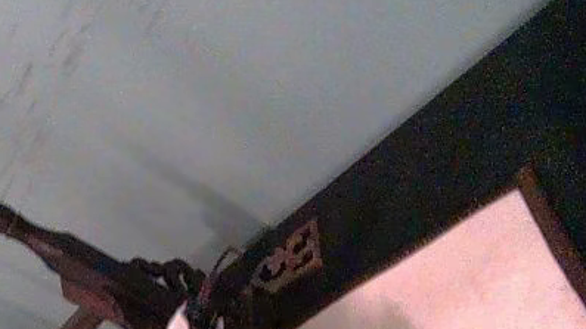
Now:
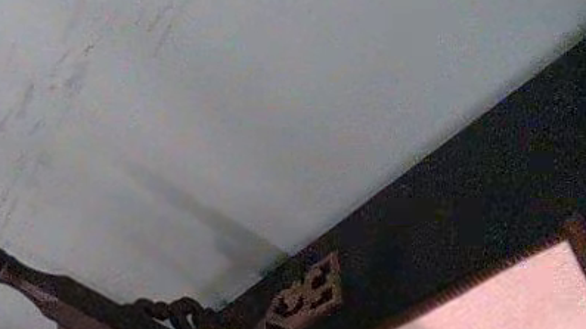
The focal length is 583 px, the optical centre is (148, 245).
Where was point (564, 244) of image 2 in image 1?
[516, 192]
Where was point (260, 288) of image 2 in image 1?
[243, 260]
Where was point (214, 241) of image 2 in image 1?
[201, 214]
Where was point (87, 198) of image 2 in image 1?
[81, 173]
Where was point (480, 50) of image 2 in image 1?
[442, 28]
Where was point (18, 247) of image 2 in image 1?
hidden
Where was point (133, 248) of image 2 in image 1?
[124, 222]
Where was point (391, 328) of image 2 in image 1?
[366, 279]
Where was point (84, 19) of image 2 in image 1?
[81, 0]
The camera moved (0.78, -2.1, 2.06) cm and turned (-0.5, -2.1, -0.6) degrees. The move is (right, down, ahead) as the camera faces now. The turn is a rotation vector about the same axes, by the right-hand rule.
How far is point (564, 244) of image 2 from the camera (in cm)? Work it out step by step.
Match in image 1: (516, 192)
Lens distortion: small
With the camera's turn undone = (516, 192) rotated by (0.5, 2.1, 0.6) degrees = (548, 190)
Disparity in y = 190 - 244 = -54 px
Pixels from centre = 190 - 245 = -55 px
Depth = (focal length * move down - pixels from centre * move ahead) / disparity = (583 * (-2.1) - (-55) * 2.06) / (-54) = (-1224.3 - (-113.3)) / (-54) = -1111 / (-54) = 20.6 cm
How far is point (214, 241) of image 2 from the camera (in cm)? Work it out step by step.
Match in image 1: (201, 214)
Lens distortion: small
With the camera's turn undone = (201, 214) rotated by (0.5, 2.1, 0.6) degrees = (223, 209)
Disparity in y = 209 - 241 = -32 px
Pixels from centre = 209 - 245 = -36 px
Depth = (focal length * move down - pixels from centre * move ahead) / disparity = (583 * (-2.1) - (-36) * 2.06) / (-32) = (-1224.3 - (-74.16)) / (-32) = -1150.14 / (-32) = 35.9 cm
